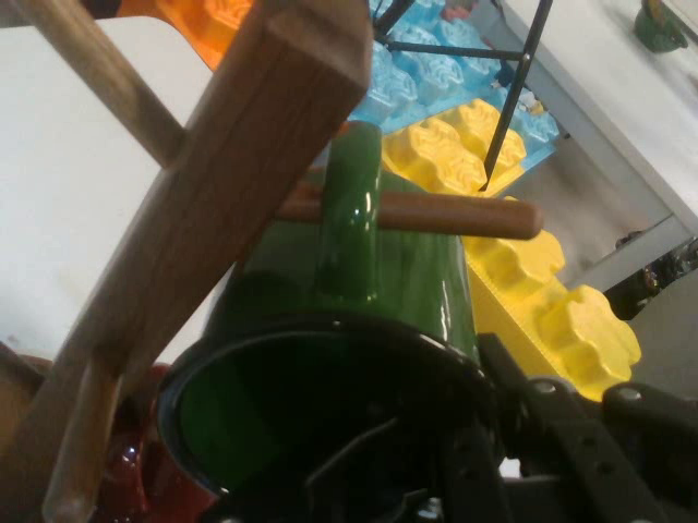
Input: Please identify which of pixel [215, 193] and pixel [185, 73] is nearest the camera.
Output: pixel [215, 193]
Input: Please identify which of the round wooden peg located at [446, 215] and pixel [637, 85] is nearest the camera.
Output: the round wooden peg located at [446, 215]
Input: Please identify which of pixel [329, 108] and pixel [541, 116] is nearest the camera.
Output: pixel [329, 108]
